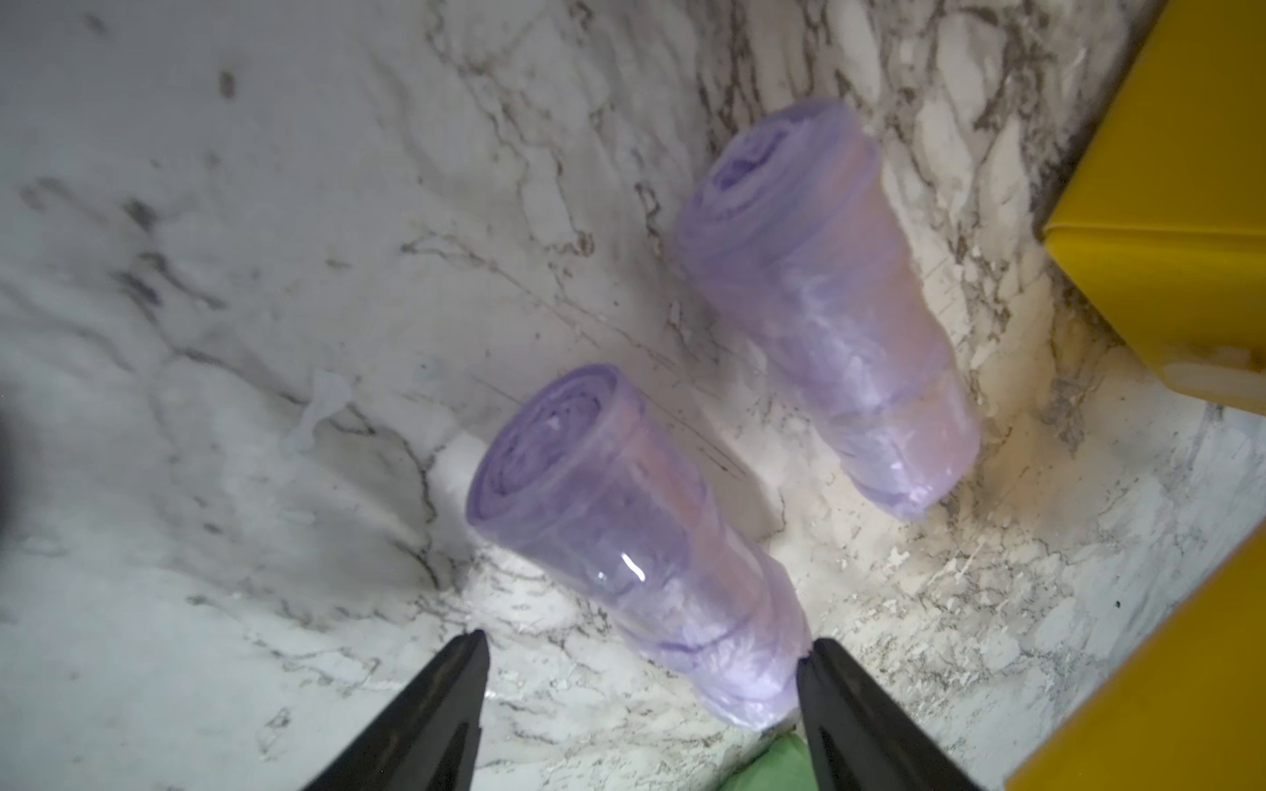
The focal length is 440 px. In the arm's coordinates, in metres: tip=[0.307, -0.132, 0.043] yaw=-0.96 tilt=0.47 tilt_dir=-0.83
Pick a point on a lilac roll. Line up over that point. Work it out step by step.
Lilac roll: pixel (587, 509)
Going straight down, the gripper lands at: (640, 653)
Error right in the picture: about -0.010 m
Error up in the picture: about 0.039 m
Picture right, in the arm's axes = (cos(yaw), sin(yaw)) = (cos(-0.96), sin(-0.96)) = (0.574, -0.819)
Picture up, in the arm's axes = (-sin(yaw), cos(yaw)) = (0.819, 0.574)
Move = error right * picture right + error up * picture up = -0.010 * (0.574, -0.819) + 0.039 * (0.819, 0.574) = (0.026, 0.031) m
Target = tip + move = (0.307, -0.132) + (0.026, 0.031) = (0.333, -0.101) m
Length of the move = sqrt(0.026^2 + 0.031^2) = 0.040 m
Lined up to begin with (within 0.02 m)? 0.040 >= 0.02, so no
